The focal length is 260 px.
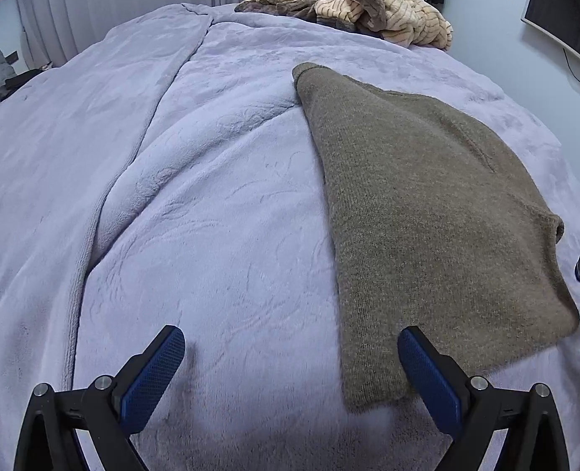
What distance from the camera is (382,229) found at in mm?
125

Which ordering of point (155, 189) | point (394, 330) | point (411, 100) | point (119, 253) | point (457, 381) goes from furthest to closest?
point (411, 100), point (155, 189), point (119, 253), point (394, 330), point (457, 381)

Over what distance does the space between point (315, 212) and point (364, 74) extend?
0.817 feet

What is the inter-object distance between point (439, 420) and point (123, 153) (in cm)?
29.8

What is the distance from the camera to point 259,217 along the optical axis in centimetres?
16.8

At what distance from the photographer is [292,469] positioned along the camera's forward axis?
0.08 metres

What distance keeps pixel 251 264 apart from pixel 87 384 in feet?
0.42

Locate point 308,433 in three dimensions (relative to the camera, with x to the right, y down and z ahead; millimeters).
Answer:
(8, 89, 92)

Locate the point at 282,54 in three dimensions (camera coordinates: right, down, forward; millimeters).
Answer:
(-10, -260, 304)

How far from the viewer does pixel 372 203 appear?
0.431ft

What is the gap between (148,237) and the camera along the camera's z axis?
0.16 metres

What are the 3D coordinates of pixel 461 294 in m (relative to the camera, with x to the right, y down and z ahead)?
(0.087, 0.028, 0.108)

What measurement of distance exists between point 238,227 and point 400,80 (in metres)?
0.32

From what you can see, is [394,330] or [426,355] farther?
[394,330]

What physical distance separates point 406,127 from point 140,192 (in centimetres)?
20.6

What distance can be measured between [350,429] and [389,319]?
0.06 m

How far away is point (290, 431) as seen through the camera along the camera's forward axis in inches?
3.64

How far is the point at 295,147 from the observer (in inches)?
8.35

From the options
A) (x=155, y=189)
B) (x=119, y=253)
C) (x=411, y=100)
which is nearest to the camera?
(x=119, y=253)

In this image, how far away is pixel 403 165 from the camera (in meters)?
0.14

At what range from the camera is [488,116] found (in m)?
0.28

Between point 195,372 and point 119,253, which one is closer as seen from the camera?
point 195,372

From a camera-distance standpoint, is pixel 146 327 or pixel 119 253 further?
pixel 119 253
